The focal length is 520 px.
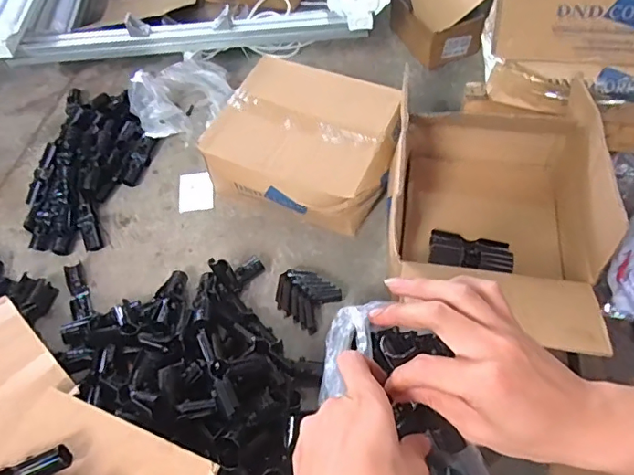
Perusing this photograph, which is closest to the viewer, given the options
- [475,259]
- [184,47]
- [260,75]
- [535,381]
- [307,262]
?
[535,381]

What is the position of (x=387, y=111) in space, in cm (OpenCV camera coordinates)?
(13.4, -23.8, 98.9)

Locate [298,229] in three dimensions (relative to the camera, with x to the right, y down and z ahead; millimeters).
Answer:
(-35, -15, 980)

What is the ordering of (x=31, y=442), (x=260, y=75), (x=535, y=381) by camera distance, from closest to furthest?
1. (x=535, y=381)
2. (x=31, y=442)
3. (x=260, y=75)

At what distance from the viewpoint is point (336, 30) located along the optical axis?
1.12 meters

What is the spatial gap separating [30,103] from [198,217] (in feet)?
1.85

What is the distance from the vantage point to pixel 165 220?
40.18 inches

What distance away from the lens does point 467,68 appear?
1192mm

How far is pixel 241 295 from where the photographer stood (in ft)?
2.95

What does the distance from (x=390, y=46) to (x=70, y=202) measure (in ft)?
2.64

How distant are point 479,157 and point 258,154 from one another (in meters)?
0.40

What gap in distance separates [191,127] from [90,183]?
23.5cm

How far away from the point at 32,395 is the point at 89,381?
79 millimetres

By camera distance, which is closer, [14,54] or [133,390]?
[133,390]

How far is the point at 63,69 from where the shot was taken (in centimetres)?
129.8

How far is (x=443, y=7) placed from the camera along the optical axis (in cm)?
113.9

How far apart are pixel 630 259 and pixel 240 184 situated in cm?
64.5

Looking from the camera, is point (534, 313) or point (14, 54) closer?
point (534, 313)

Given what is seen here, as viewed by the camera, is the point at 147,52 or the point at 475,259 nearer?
the point at 475,259

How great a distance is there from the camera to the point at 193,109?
1.20 metres

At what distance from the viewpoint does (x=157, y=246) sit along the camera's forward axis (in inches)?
38.88

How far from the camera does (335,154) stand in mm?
914

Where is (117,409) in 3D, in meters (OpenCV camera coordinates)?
(-0.267, 0.230, 0.698)
